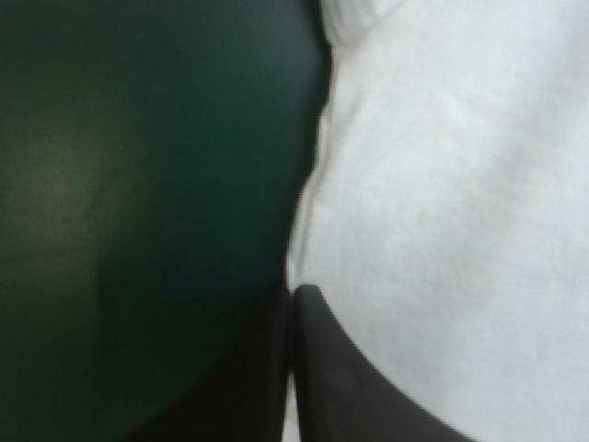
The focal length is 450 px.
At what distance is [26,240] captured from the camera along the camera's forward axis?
0.114 m

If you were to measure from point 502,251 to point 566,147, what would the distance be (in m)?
0.031

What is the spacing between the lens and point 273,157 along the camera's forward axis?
0.114 m

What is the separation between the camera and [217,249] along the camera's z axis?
11.8 centimetres

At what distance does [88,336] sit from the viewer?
12.1cm

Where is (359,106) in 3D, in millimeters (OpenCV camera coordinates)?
(17, -23, 112)

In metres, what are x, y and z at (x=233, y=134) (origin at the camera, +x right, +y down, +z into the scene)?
(-0.014, -0.016, 0.112)

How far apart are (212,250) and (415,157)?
57 mm

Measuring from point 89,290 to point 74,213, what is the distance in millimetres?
21

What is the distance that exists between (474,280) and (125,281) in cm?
9.2

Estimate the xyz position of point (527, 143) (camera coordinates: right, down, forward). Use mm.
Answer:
(60, -14, 116)

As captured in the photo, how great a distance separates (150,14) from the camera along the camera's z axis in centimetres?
10.5

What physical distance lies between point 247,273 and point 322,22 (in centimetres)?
6.5

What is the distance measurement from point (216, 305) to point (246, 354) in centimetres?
4.0

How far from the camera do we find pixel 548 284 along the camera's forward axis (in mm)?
125

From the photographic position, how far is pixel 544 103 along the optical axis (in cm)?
11.5

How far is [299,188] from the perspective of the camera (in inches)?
4.55

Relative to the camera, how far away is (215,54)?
4.24 inches
